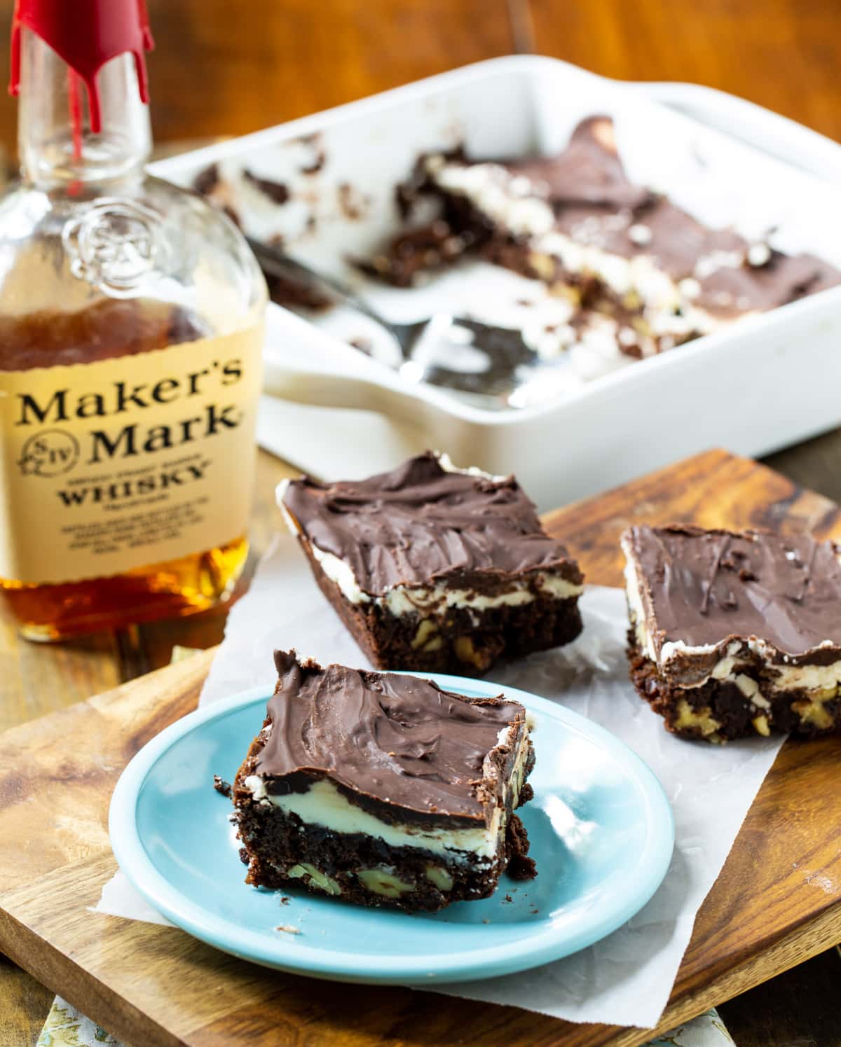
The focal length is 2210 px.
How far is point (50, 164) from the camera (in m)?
0.740
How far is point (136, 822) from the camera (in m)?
0.647
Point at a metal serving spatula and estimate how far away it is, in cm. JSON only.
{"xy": [428, 338], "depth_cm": 95.7}
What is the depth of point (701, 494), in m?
0.844
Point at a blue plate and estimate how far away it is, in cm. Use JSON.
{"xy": [383, 947], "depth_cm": 62.2}
